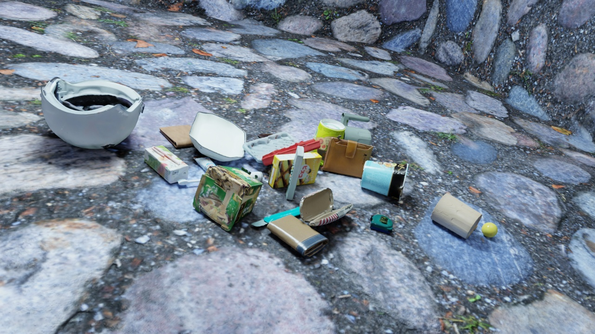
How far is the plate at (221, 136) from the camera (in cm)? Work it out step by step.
Edges: (190, 128), (244, 151)
Actual size ≈ 16.7 cm
Apparent size = √((244 − 190)² + (151 − 128)²) = 59 px
Focal length ≈ 430 px
Depth = focal length × actual size ÷ apparent size = 430 × 16.7 ÷ 59 = 121.7 cm
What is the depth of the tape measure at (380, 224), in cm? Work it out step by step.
Edges: (370, 223), (392, 223)
Actual size ≈ 5.7 cm
Apparent size = 392 − 370 = 22 px
Depth = focal length × actual size ÷ apparent size = 430 × 5.7 ÷ 22 = 111.4 cm
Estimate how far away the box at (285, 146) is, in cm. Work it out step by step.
Edges: (255, 160), (317, 140)
Actual size ≈ 18.8 cm
Apparent size = √((317 − 255)² + (160 − 140)²) = 65 px
Depth = focal length × actual size ÷ apparent size = 430 × 18.8 ÷ 65 = 124.4 cm
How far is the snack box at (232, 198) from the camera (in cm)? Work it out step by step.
Edges: (243, 168), (209, 217)
Actual size ≈ 13.5 cm
Apparent size = √((243 − 209)² + (217 − 168)²) = 60 px
Depth = focal length × actual size ÷ apparent size = 430 × 13.5 ÷ 60 = 96.8 cm
